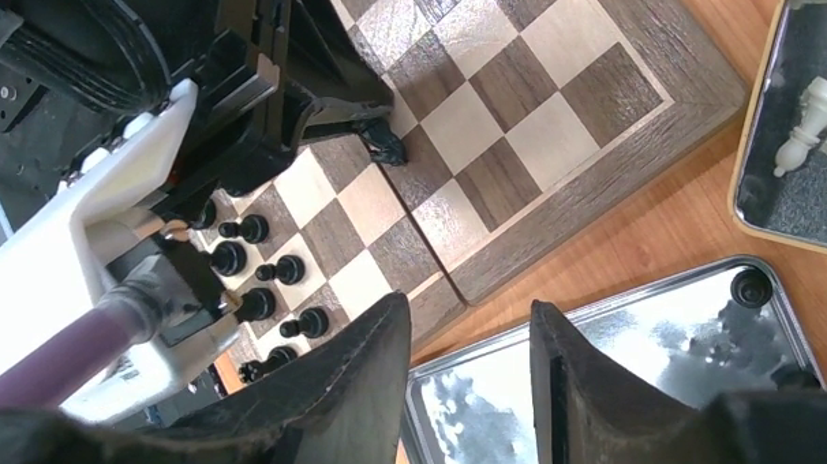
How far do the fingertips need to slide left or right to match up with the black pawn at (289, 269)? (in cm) 9.6 cm to the left
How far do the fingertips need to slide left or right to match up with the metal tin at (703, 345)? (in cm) 9.5 cm to the right
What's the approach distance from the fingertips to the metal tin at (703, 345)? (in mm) roughly 42 mm
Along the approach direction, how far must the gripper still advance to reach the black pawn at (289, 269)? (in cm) roughly 9.6 cm
